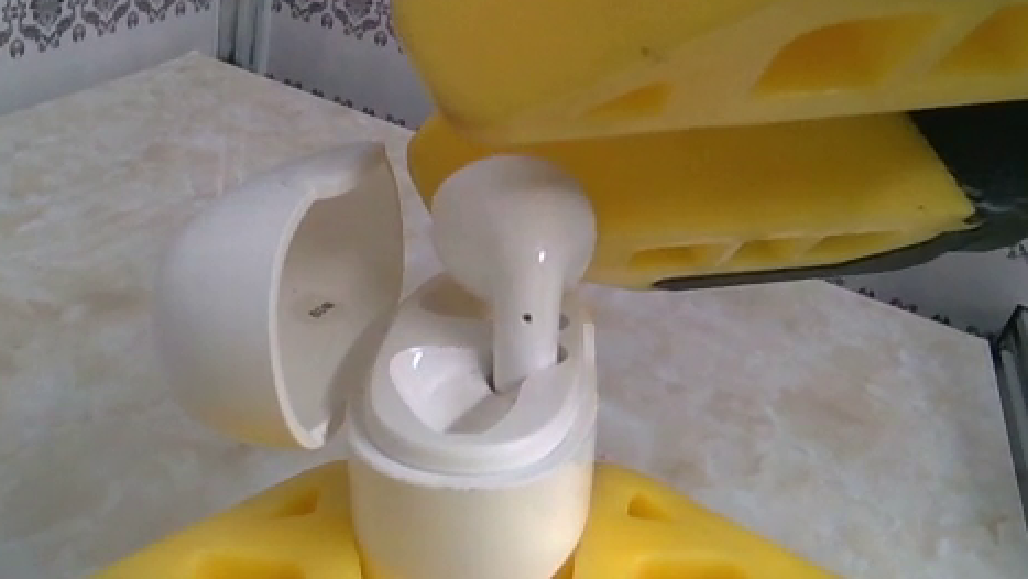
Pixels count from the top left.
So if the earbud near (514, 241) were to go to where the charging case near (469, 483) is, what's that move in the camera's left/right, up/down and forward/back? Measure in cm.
left by 0.4 centimeters, down by 1.7 centimeters and back by 1.2 centimeters
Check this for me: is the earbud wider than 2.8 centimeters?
no
